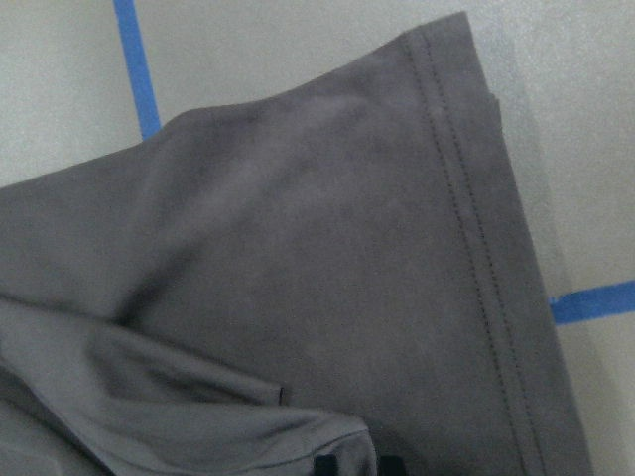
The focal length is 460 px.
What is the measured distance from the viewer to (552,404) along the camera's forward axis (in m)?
0.151

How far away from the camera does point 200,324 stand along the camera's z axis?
0.185 m

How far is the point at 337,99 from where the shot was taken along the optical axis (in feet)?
0.578

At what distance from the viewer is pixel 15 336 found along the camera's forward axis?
196mm

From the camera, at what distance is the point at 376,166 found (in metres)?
0.171

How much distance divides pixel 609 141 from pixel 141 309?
7.35 inches

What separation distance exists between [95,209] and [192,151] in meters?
0.053

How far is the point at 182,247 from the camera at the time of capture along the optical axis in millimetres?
189

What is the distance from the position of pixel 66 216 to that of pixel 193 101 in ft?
0.255

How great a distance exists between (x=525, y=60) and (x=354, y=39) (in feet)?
0.206

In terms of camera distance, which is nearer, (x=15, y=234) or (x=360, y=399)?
(x=360, y=399)

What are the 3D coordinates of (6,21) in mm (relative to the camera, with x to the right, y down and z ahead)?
(-152, -105, 222)

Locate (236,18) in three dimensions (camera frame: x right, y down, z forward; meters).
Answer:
(-0.034, -0.091, 0.191)

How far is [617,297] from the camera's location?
0.495 ft

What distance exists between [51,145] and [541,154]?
0.208 m

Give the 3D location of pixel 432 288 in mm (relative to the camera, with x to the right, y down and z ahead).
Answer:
(40, 18, 162)

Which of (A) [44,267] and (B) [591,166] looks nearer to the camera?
(B) [591,166]

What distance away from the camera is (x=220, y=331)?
18.2 centimetres

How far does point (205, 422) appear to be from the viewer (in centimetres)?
17.3

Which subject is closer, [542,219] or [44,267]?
[542,219]

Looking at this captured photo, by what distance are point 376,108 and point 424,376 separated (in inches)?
3.90
